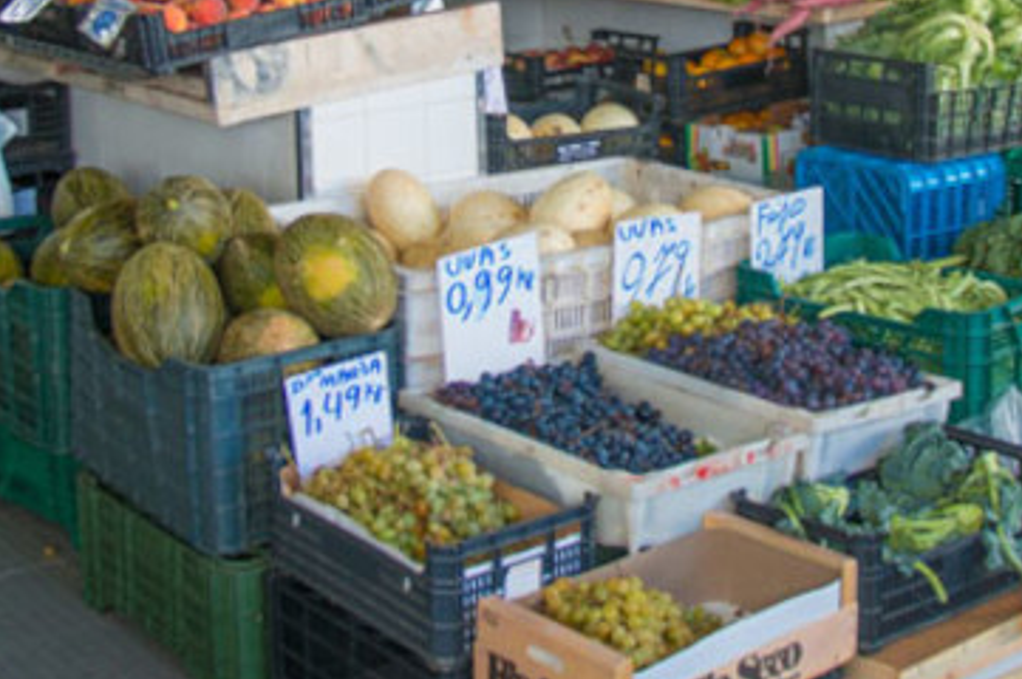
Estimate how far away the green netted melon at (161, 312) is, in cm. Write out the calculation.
Endpoints: (160, 241), (160, 367)
Physical size ≈ 26.4 cm
Size in pixels = 367 - 241 = 126 px
Focal length ≈ 1960 px
Distance = focal length × physical size / size in pixels = 1960 × 26.4 / 126 = 410.7 cm
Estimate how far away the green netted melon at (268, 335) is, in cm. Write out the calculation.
Endpoints: (217, 353), (319, 336)
Physical size ≈ 21.2 cm
Size in pixels = √((319 - 217)² + (353 - 336)²) = 103 px
Distance = focal length × physical size / size in pixels = 1960 × 21.2 / 103 = 403.4 cm
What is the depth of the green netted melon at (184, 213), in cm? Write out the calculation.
Endpoints: (135, 218), (232, 218)
Physical size ≈ 22.5 cm
Size in pixels = 232 - 135 = 97 px
Distance = focal length × physical size / size in pixels = 1960 × 22.5 / 97 = 454.6 cm
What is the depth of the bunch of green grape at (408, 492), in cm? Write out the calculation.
Endpoints: (305, 496), (507, 497)
Physical size ≈ 37.6 cm
Size in pixels = √((507 - 305)² + (497 - 496)²) = 202 px
Distance = focal length × physical size / size in pixels = 1960 × 37.6 / 202 = 364.8 cm
